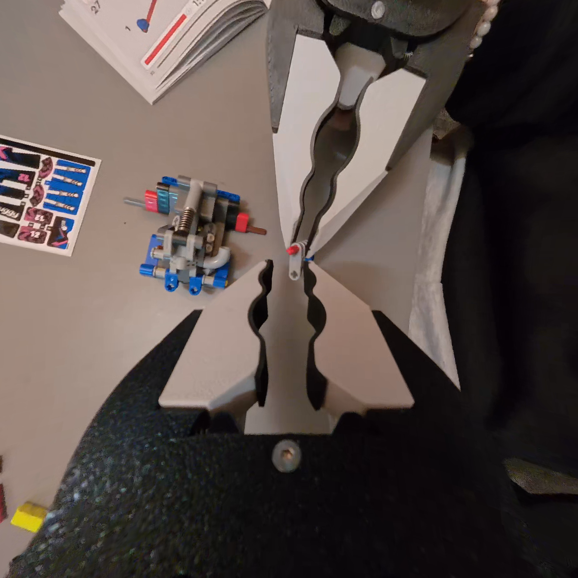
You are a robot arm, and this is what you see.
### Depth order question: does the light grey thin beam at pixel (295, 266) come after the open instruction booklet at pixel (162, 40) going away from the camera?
no

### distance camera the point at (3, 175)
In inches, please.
approximately 7.2 in

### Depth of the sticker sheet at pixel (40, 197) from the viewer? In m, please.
approximately 0.184 m

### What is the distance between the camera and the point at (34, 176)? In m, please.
approximately 0.185 m

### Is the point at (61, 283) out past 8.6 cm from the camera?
yes

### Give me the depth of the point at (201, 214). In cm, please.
approximately 16.4 cm

